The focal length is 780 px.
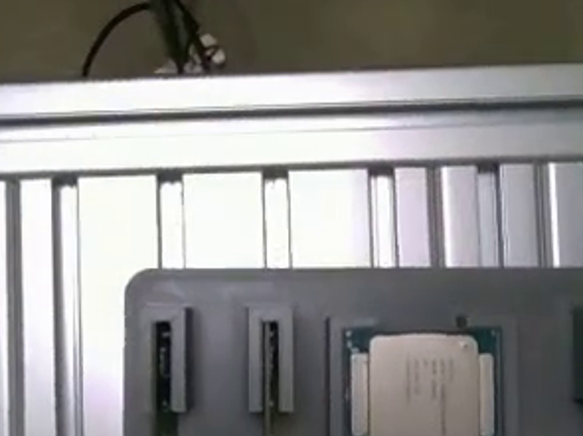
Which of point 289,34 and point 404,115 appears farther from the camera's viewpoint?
point 289,34

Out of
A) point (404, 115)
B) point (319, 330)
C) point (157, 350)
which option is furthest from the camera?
point (404, 115)

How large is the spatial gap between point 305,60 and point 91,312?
950 millimetres

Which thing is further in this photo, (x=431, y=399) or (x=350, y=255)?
(x=350, y=255)

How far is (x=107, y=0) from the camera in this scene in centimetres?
119.7

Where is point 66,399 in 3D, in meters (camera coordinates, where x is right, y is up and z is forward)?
(-0.083, -0.067, 0.278)

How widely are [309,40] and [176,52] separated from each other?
20.05 inches

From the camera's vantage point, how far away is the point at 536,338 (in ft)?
0.931

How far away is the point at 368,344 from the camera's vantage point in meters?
0.268

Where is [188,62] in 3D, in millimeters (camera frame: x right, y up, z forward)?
(-98, 147, 748)

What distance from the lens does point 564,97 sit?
0.303m

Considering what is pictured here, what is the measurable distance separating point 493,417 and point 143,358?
0.124 m

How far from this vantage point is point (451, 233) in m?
0.294

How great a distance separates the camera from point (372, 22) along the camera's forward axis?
47.44 inches

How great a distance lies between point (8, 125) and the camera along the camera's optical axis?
293 mm

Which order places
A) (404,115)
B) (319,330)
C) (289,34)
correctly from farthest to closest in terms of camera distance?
1. (289,34)
2. (404,115)
3. (319,330)

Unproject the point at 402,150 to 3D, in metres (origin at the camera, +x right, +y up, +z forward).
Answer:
(0.041, 0.024, 0.298)

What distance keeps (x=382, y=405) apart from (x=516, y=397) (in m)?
0.047

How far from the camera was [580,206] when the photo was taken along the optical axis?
299mm

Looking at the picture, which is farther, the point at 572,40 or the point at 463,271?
the point at 572,40

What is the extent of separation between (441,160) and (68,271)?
5.72 inches

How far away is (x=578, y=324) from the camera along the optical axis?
280 millimetres

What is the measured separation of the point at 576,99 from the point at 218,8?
0.953m
